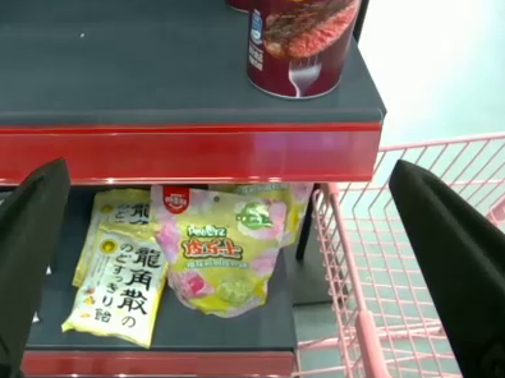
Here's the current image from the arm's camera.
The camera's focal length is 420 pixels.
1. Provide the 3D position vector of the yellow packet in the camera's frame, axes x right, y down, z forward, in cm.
(-11.1, 17.3, 60.4)
